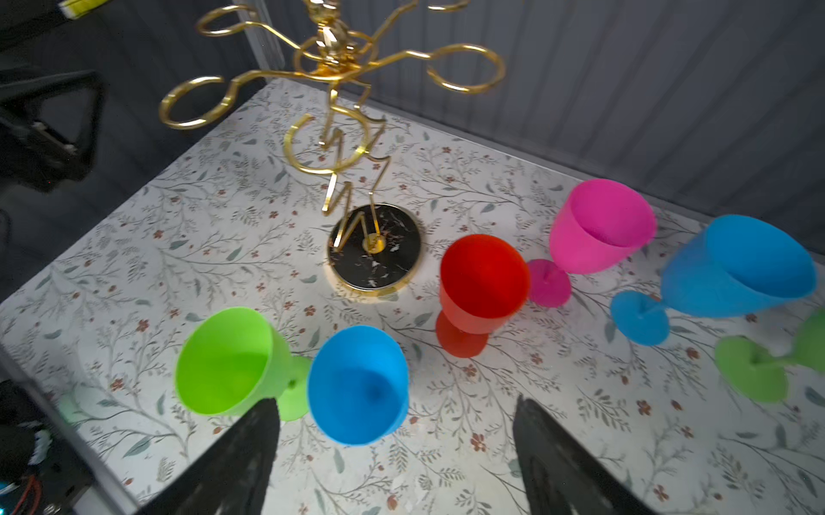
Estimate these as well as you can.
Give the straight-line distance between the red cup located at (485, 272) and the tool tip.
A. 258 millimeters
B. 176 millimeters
A. 258 millimeters
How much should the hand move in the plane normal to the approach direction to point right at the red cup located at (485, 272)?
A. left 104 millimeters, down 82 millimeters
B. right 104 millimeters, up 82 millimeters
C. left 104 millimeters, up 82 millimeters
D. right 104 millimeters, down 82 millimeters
D. right 104 millimeters, down 82 millimeters
